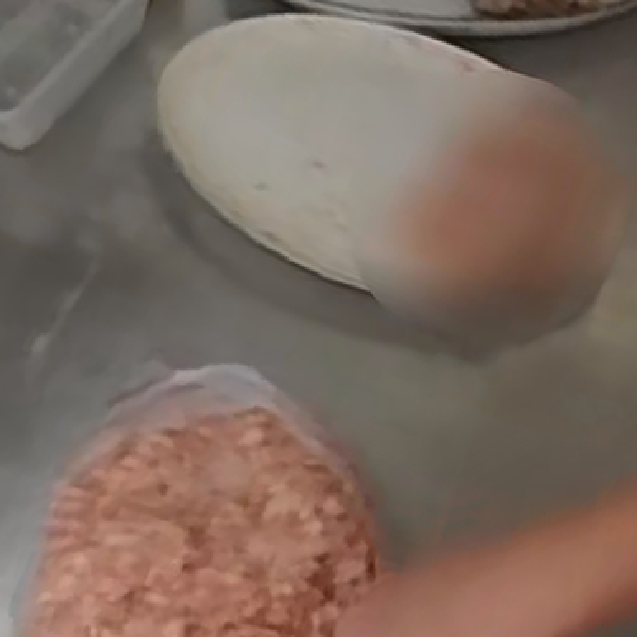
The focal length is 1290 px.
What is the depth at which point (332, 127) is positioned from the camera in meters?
0.814

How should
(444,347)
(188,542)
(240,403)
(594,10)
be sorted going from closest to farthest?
(188,542), (240,403), (444,347), (594,10)

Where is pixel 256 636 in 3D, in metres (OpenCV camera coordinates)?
(-0.028, 0.145, 0.586)

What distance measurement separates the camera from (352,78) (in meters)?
0.831

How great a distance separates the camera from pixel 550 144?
79.4cm

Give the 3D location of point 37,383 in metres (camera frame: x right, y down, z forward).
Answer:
(-0.163, 0.038, 0.747)

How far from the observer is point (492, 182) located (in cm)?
79.1

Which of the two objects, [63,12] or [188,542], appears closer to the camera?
[188,542]

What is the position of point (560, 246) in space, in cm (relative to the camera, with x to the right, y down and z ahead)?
(14.4, -4.3, 77.5)

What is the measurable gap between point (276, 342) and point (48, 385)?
0.134 meters

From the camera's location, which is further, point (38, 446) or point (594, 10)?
point (594, 10)

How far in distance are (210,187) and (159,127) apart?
0.057 m

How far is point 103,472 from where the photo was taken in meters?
0.636

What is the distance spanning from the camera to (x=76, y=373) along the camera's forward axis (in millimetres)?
743

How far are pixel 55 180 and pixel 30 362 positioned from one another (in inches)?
4.87

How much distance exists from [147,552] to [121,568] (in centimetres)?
1.4

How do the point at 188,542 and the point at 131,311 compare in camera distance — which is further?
the point at 131,311

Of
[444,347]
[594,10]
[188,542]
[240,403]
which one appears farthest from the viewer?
[594,10]

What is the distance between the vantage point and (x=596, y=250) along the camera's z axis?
2.543 ft

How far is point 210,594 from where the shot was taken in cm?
59.4

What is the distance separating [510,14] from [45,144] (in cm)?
30.6

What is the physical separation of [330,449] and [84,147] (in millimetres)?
283

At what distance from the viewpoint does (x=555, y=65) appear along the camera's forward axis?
0.828 m
